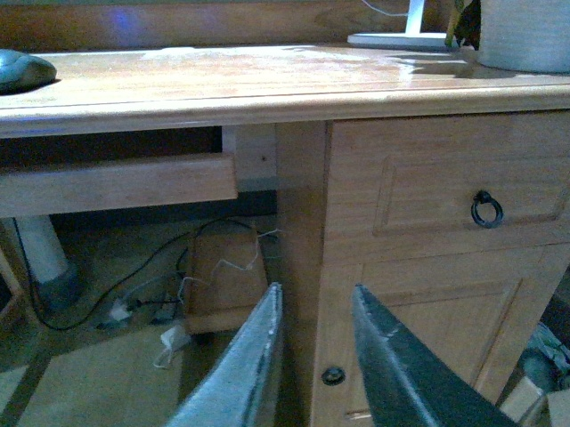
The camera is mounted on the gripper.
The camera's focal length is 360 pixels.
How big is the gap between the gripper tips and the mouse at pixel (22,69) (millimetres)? 418 mm.
